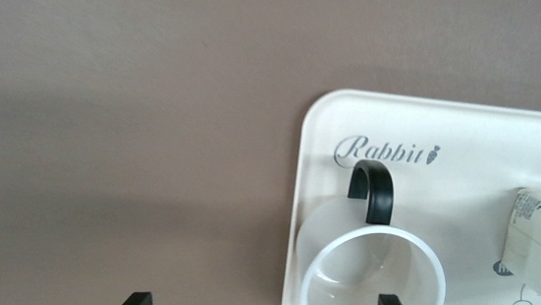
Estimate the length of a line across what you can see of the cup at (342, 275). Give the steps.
Actual size: about 8.3 cm
Edge pixels: (300, 300), (413, 235)
Size in pixels = sqrt((413 - 300)^2 + (300 - 235)^2) = 130 px
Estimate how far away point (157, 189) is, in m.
0.311
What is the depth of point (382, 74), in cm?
30.0
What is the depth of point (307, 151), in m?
0.307
